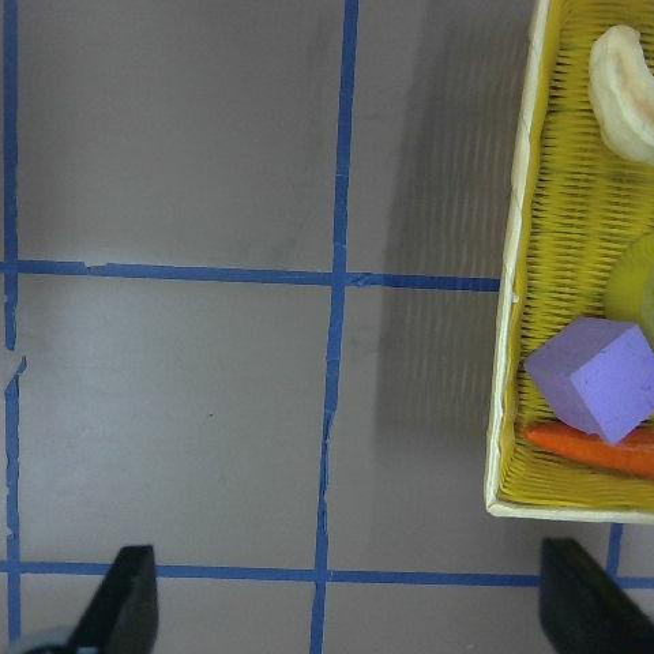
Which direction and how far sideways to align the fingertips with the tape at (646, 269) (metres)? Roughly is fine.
0.23 m right to line up with the tape at (646, 269).
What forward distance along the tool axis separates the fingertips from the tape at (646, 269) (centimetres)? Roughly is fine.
About 29 cm.
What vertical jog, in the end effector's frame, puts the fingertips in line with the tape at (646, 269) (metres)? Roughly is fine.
The up/down offset of the tape at (646, 269) from the tool axis, in gripper coordinates, is 0.07 m up.
